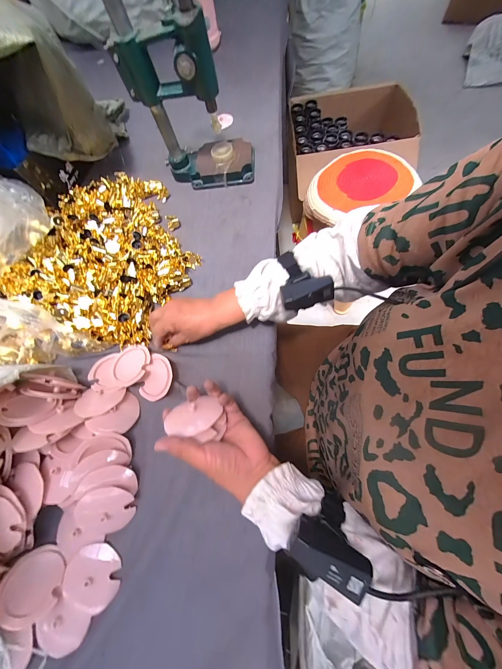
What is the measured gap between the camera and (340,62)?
4.026 feet

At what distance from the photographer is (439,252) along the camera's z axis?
0.762 ft

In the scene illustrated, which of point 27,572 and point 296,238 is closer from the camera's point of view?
point 27,572

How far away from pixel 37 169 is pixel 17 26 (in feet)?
0.969

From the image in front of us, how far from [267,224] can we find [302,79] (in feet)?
4.457

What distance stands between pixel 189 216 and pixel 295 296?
38.2cm

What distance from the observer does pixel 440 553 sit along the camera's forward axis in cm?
17.5

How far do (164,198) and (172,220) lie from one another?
0.308 feet

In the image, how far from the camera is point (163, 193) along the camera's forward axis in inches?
22.67

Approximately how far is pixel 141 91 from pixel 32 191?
294 mm

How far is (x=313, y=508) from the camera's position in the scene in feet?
0.813

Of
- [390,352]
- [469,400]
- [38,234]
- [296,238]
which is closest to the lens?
[469,400]

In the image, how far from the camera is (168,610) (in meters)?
0.309

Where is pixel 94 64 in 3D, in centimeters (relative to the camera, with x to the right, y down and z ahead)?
(-59.7, -103.2, 91.0)

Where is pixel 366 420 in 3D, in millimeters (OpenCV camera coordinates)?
(127, 94, 261)

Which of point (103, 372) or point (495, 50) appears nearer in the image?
point (103, 372)

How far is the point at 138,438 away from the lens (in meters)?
0.393

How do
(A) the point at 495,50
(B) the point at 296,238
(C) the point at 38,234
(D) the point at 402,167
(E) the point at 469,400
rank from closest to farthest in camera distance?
1. (E) the point at 469,400
2. (C) the point at 38,234
3. (D) the point at 402,167
4. (B) the point at 296,238
5. (A) the point at 495,50

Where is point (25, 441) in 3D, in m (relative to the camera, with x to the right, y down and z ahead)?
(-0.315, 0.150, 0.334)

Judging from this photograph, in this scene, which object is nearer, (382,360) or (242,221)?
(382,360)

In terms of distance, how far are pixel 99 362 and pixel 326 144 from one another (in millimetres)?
1216

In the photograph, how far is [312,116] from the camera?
1.091 metres

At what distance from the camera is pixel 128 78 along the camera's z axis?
1.382 ft
